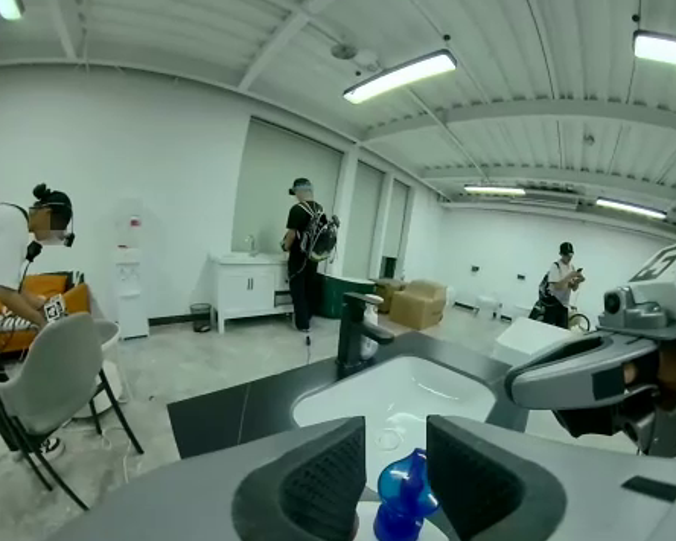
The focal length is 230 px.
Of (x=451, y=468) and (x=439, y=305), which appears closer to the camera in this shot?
(x=451, y=468)

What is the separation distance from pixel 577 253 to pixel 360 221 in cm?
439.9

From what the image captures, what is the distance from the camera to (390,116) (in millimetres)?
3154

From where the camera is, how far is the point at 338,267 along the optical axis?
13.027 ft

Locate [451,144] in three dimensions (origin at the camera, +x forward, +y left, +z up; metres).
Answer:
(3.329, -1.734, 2.153)

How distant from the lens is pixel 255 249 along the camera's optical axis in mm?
3122

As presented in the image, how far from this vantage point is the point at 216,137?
8.407 feet

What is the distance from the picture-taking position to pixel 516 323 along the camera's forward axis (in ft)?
6.10

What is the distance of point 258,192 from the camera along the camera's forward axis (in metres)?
3.09

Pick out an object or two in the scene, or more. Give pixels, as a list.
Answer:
- blue cap (399,496)

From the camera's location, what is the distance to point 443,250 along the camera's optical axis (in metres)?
5.23

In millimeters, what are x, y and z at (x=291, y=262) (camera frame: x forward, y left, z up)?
(2676, 523, 89)

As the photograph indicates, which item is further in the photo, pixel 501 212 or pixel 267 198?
pixel 501 212

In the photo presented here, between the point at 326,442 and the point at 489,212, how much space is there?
18.848 feet

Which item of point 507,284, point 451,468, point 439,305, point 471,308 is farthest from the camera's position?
point 471,308

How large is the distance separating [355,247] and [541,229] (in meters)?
3.90

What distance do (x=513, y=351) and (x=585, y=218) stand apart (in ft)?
13.56

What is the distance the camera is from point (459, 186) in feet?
15.49
